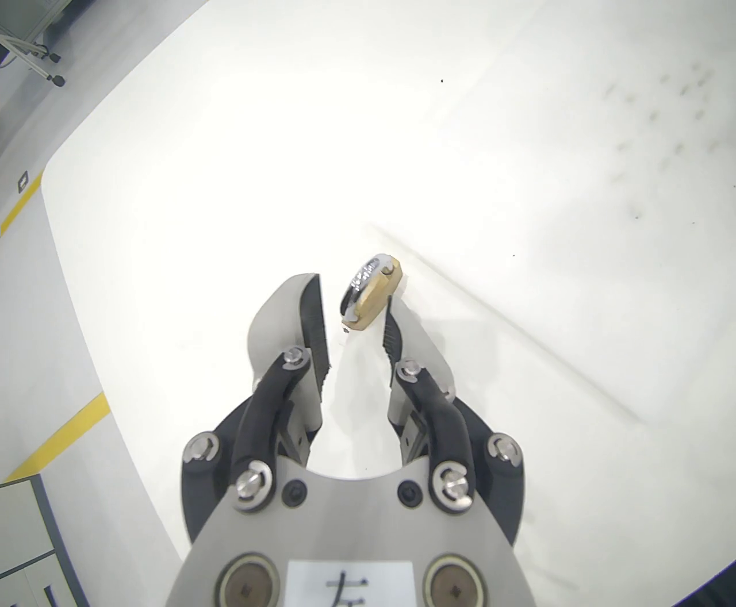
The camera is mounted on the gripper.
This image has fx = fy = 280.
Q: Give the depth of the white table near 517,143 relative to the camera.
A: 16.5cm or so.
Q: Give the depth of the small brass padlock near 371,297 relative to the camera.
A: 15.0cm or so.
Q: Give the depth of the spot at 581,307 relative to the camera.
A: 15.1cm or so.
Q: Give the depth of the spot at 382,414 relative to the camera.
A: 17.0cm or so.
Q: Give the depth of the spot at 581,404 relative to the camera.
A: 14.8cm or so.
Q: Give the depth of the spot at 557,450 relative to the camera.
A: 14.9cm or so.
